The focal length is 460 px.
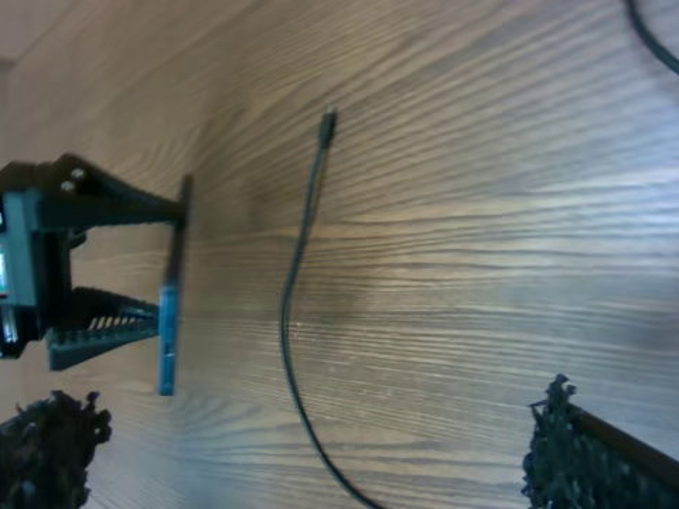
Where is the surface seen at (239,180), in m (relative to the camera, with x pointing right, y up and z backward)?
(-0.096, 0.071, -0.436)

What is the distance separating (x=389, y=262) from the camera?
34.0cm

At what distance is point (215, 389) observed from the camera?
18.48 inches

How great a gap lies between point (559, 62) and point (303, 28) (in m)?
0.21

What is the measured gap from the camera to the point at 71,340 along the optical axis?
0.26 meters

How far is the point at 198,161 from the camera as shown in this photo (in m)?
0.47

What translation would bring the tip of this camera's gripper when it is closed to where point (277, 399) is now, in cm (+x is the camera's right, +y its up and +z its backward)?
(-5.1, -9.7, -32.1)

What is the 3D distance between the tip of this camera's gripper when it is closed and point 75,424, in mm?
47

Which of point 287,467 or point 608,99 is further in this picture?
point 287,467

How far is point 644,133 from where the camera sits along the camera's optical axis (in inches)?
9.63

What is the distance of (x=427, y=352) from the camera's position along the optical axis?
12.74 inches

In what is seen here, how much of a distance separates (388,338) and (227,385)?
0.664ft

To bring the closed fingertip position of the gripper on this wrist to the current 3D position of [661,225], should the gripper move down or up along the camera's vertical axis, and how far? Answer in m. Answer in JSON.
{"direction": "up", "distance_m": 0.049}

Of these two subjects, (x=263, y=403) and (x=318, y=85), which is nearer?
(x=318, y=85)

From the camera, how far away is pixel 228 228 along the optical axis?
449 mm

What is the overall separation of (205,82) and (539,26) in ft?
1.05

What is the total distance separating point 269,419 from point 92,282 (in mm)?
376

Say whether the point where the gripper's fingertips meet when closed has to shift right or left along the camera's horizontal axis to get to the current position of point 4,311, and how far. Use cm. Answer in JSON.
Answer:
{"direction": "left", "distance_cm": 17.9}

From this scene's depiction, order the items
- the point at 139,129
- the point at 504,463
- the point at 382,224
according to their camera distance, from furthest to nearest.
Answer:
1. the point at 139,129
2. the point at 382,224
3. the point at 504,463

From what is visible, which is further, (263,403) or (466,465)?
(263,403)

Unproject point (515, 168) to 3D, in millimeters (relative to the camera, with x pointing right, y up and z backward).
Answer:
(107, 52, -284)

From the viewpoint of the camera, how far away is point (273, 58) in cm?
40.3

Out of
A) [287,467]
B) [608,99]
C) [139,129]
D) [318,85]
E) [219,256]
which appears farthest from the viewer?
[139,129]

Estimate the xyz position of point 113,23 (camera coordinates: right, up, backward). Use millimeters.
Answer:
(-292, 300, -575)

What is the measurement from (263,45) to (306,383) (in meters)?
0.30

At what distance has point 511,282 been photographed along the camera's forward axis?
288 millimetres

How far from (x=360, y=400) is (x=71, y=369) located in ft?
1.80
